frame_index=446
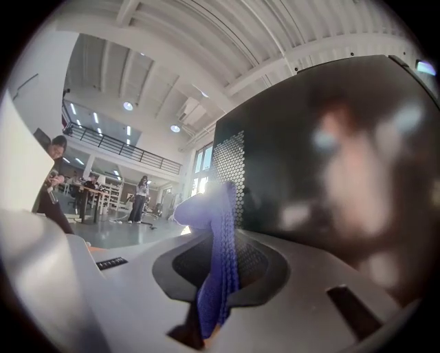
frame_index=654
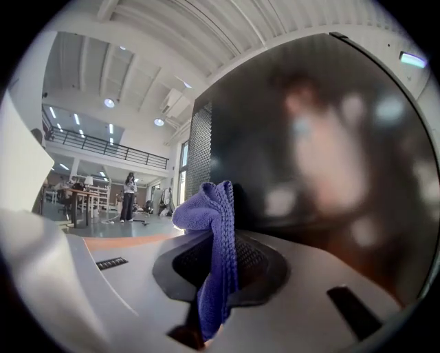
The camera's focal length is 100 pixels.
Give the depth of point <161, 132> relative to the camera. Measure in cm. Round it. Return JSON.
{"estimate_cm": 601}
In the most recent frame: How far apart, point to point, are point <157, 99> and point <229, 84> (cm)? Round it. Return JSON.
{"estimate_cm": 664}
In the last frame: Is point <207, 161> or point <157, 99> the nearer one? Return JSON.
{"estimate": "point <207, 161>"}
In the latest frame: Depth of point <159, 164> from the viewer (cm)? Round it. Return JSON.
{"estimate_cm": 619}
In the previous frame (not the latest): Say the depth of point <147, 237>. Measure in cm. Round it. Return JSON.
{"estimate_cm": 193}
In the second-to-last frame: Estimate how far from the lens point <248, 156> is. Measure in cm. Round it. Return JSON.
{"estimate_cm": 12}
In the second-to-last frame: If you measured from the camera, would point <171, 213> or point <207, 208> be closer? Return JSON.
{"estimate": "point <207, 208>"}
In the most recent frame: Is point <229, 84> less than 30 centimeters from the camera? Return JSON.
{"estimate": true}
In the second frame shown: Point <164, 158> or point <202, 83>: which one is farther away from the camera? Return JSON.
{"estimate": "point <164, 158>"}
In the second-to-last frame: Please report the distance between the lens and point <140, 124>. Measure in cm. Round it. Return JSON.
{"estimate_cm": 486}
